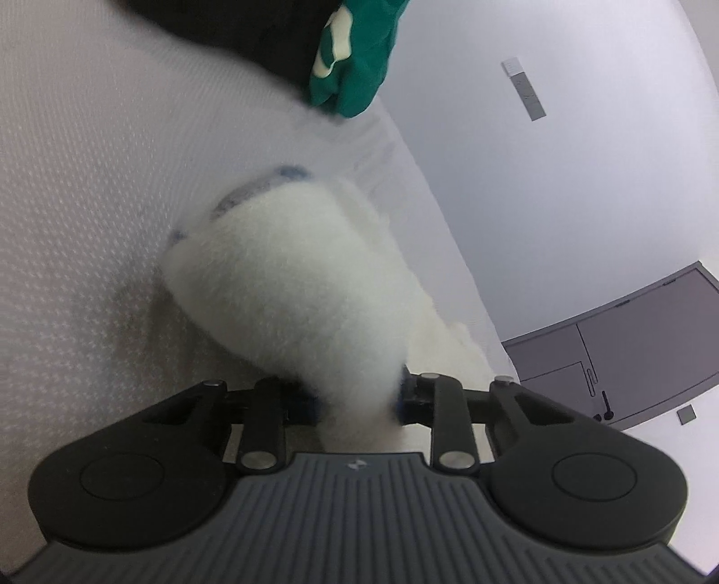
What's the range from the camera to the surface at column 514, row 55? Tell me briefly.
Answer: It's roughly 131 cm from the lens.
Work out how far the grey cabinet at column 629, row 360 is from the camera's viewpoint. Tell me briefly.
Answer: About 142 cm.
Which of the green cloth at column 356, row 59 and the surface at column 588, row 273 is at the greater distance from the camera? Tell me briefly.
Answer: The surface at column 588, row 273, I'd say.
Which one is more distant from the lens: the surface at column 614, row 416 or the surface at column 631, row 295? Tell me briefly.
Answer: I'd go with the surface at column 631, row 295.
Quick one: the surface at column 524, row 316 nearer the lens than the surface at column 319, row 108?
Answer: no
